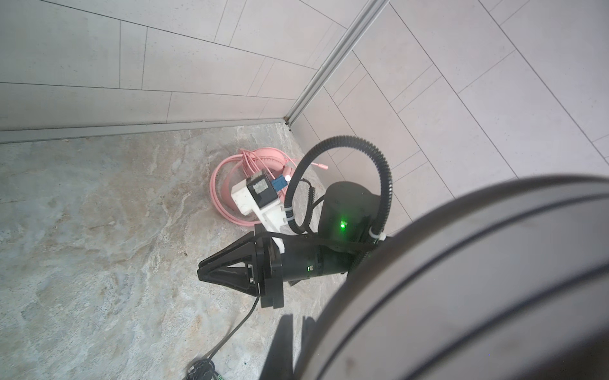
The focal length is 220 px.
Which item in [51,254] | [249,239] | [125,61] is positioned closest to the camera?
[249,239]

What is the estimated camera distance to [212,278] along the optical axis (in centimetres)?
26.2

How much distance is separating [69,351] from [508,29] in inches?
37.34

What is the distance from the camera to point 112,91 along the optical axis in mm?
402

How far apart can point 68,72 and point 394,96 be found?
0.73 metres

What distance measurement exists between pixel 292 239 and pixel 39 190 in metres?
0.41

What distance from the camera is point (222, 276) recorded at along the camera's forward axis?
0.873 feet

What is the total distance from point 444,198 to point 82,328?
2.720ft

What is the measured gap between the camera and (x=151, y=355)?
0.31 metres

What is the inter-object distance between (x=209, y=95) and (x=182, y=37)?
15.9 centimetres

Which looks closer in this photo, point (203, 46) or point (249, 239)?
point (249, 239)

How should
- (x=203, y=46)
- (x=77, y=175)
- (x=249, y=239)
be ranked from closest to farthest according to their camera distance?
1. (x=249, y=239)
2. (x=77, y=175)
3. (x=203, y=46)

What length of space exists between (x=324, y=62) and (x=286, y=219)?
0.65 meters

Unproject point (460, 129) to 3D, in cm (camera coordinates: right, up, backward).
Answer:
(40.7, 14.6, -59.7)

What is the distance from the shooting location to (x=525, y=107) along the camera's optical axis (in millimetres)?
521

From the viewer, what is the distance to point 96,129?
0.41m

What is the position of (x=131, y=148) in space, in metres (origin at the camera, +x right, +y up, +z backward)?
(-0.362, 0.081, -0.435)

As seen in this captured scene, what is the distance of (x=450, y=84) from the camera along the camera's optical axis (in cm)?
58.7

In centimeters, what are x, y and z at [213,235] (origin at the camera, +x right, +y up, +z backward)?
(-19.9, -9.4, -45.5)

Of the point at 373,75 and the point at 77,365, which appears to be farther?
the point at 373,75

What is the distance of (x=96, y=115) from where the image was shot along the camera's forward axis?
415 millimetres

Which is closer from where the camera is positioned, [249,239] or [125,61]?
[249,239]

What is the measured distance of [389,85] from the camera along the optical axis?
668 millimetres
